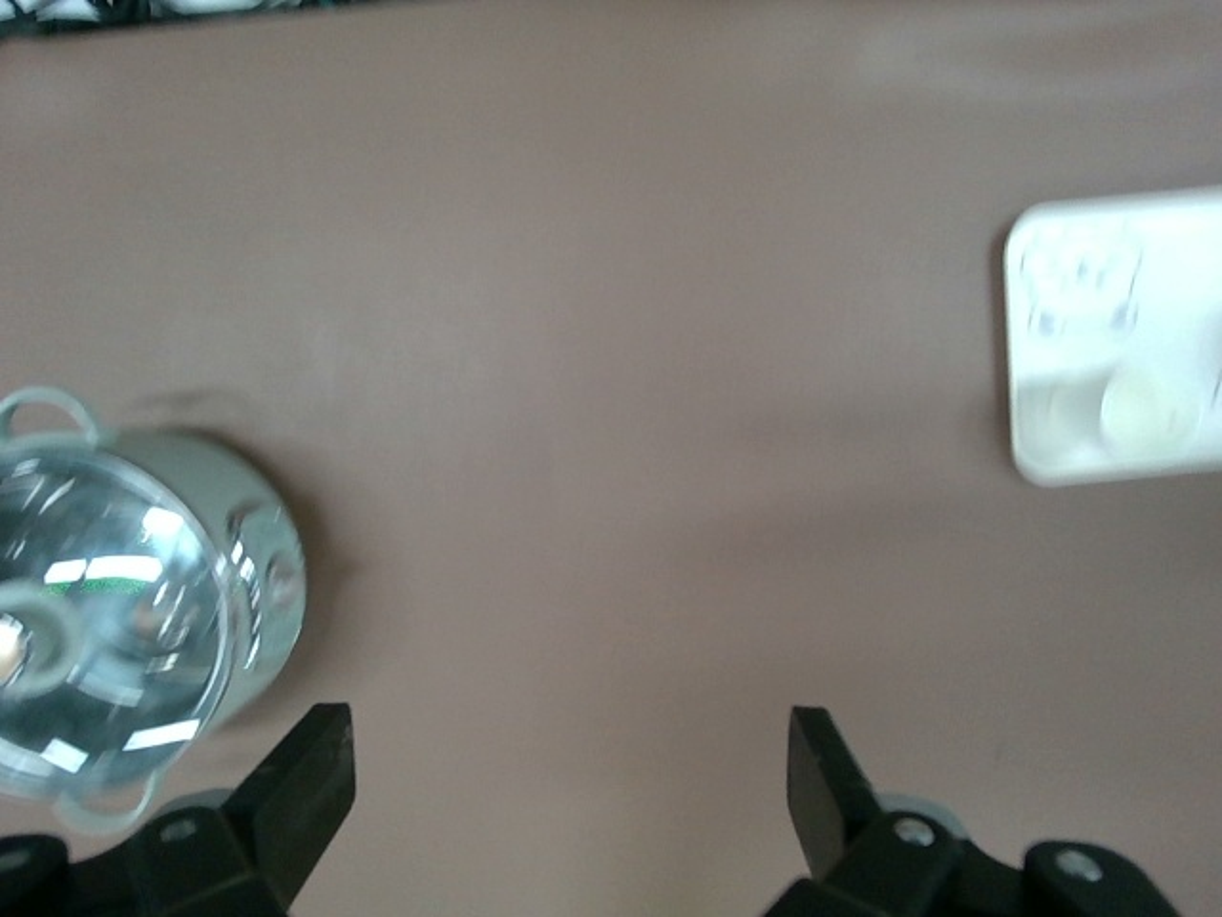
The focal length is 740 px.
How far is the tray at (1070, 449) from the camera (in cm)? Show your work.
True size ≈ 23.6 cm
Opposite edges: (1110, 198), (1121, 478)
Apparent size = sqrt((1121 - 1110)^2 + (478 - 198)^2) = 280 px
Distance from the camera = focal length * true size / apparent size = 740 * 23.6 / 280 = 62.4 cm
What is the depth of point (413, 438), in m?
0.619
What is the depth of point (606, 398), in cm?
61.9
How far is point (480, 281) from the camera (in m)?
0.608
